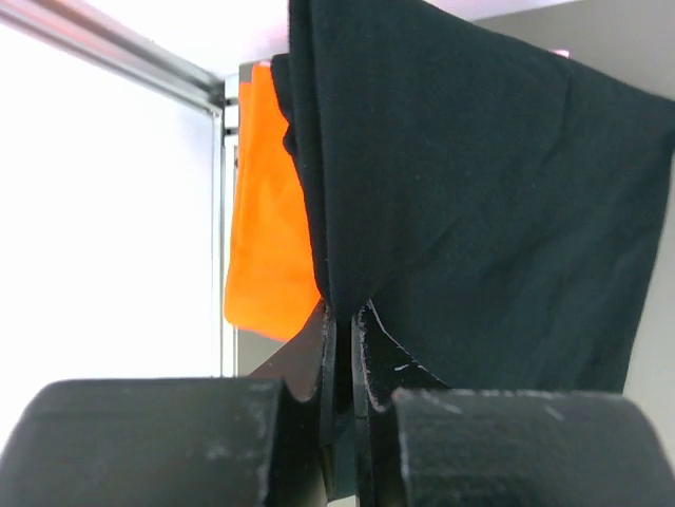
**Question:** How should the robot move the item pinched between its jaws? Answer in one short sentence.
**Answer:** Keep a firm pinch on the fabric and lift it slowly so it doesn't slip or snag.

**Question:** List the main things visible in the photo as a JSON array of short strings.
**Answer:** ["black cloth", "orange cloth", "black gripper jaws", "metal frame", "white panel", "grey surface"]

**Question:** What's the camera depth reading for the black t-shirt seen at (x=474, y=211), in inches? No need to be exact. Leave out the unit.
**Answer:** 9

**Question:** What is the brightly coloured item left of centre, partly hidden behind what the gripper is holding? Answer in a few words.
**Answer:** A piece of orange cloth

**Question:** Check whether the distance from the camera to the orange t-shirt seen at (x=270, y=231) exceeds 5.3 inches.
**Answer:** Yep.

